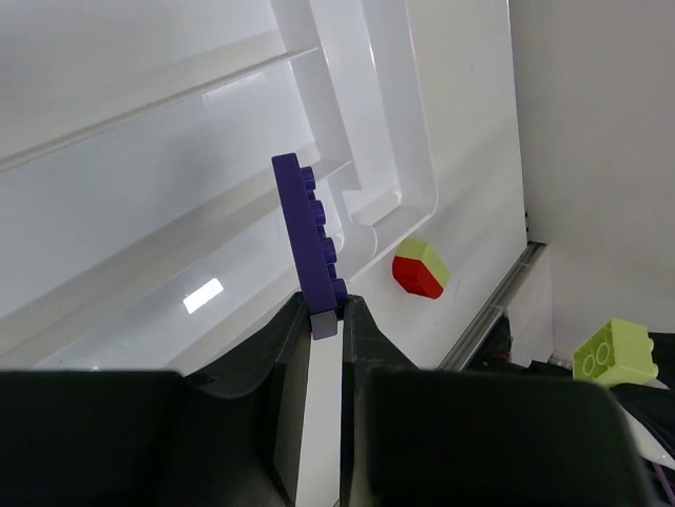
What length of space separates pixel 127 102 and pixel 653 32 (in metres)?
0.600

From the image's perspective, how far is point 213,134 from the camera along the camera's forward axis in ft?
0.857

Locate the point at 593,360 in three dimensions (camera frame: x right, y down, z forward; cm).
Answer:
(15.2, 6.1, 24.4)

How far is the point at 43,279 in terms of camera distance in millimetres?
208

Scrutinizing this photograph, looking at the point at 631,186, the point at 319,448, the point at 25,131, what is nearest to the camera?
the point at 25,131

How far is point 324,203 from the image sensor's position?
1.115ft

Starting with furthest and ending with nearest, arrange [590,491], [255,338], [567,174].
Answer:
[567,174] > [255,338] > [590,491]

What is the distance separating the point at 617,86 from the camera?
55.0 centimetres

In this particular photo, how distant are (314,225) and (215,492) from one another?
0.099 meters

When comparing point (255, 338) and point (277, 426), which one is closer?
point (277, 426)

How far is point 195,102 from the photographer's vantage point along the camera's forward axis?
0.820 ft

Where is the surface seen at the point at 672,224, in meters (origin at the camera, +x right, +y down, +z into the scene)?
(0.491, -0.048, 0.600)

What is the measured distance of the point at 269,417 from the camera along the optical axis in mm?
72

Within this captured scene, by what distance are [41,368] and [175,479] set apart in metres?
0.224

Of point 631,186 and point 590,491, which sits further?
point 631,186

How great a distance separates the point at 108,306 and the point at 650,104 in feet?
2.173

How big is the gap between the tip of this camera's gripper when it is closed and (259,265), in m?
0.163

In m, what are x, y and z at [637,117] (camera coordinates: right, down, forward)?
(0.407, -0.189, 0.556)

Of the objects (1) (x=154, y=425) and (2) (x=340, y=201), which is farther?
(2) (x=340, y=201)

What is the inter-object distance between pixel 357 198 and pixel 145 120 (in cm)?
18.9

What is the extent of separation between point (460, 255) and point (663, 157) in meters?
0.321

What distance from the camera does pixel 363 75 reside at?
353 mm

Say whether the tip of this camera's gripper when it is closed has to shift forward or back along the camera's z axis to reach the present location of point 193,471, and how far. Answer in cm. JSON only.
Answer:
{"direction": "back", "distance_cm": 10.3}

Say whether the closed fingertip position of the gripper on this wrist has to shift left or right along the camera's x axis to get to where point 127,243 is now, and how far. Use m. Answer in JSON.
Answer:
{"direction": "left", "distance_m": 0.114}

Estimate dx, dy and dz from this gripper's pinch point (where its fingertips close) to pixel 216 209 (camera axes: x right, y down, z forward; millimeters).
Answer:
(-73, -48, 122)

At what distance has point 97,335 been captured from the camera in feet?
0.757

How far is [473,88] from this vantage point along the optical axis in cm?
49.0
